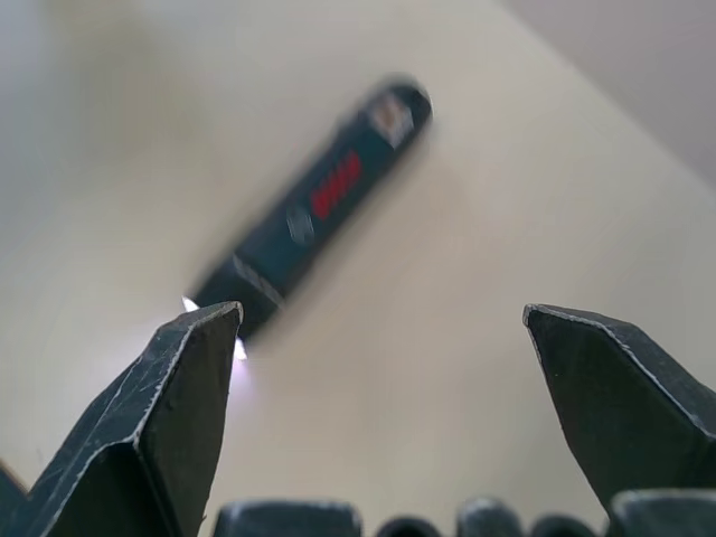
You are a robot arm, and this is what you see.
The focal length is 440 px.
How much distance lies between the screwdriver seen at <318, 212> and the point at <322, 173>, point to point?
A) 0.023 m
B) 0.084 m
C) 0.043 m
A

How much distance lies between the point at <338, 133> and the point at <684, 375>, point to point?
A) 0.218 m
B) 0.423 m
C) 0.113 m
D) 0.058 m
A

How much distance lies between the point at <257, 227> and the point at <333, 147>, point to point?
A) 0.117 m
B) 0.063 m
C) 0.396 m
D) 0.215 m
B

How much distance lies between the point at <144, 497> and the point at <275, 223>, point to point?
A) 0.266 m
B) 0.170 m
B

